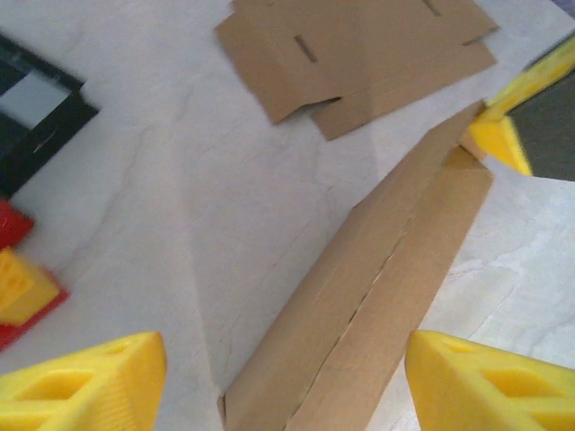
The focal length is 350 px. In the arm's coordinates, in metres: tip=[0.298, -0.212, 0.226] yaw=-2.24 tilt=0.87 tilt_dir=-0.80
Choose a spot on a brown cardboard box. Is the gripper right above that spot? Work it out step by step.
Brown cardboard box: pixel (326, 354)
Going straight down, the gripper lands at: (244, 361)
Error right in the image ~ 0.024 m
Error up in the image ~ 0.001 m
Image right, in the arm's axes = (cos(yaw), sin(yaw)) = (cos(-2.24), sin(-2.24)) = (-0.620, -0.784)
Image up, in the arm's axes = (-sin(yaw), cos(yaw)) = (0.784, -0.620)
Move = error right * image right + error up * image up = 0.024 * (-0.620, -0.784) + 0.001 * (0.784, -0.620) = (-0.014, -0.019) m
Goal = tip + move = (0.298, -0.212) + (-0.014, -0.019) = (0.284, -0.231) m
Length of the move = sqrt((-0.014)**2 + (-0.019)**2) = 0.024 m
Lined up (within 0.02 m)? 0.024 >= 0.02, so no
